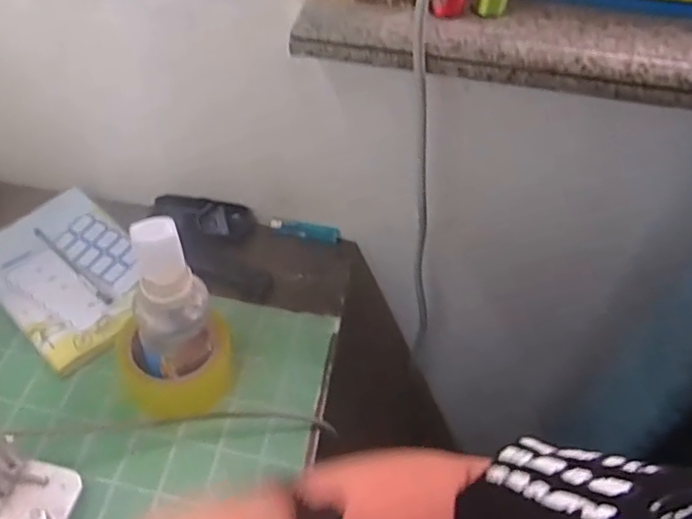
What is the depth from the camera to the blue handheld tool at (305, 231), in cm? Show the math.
Edge pixels: (270, 225), (341, 237)
Real size across the line of sight: about 8.2 cm
Apparent size = sqrt((341 - 270)^2 + (237 - 225)^2) = 72 px
Focal length: about 620 px
Distance from the camera = focal length * real size / apparent size = 620 * 8.2 / 72 = 70.6 cm
